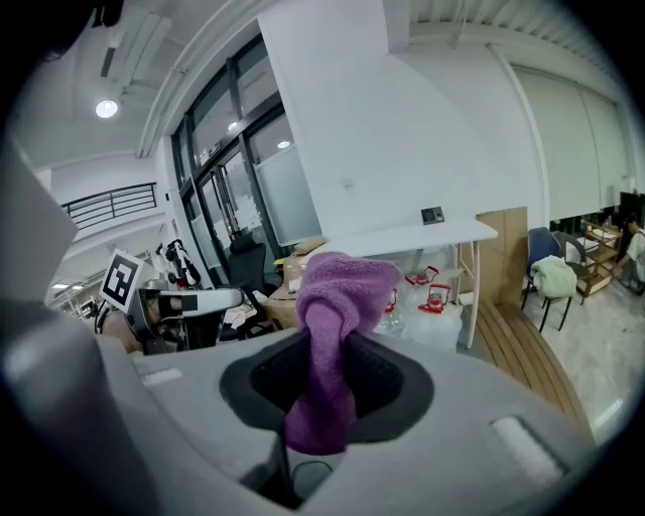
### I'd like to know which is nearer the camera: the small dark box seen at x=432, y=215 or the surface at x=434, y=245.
surface at x=434, y=245

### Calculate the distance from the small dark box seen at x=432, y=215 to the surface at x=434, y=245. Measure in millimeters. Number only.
532

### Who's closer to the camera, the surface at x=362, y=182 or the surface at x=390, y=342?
surface at x=390, y=342

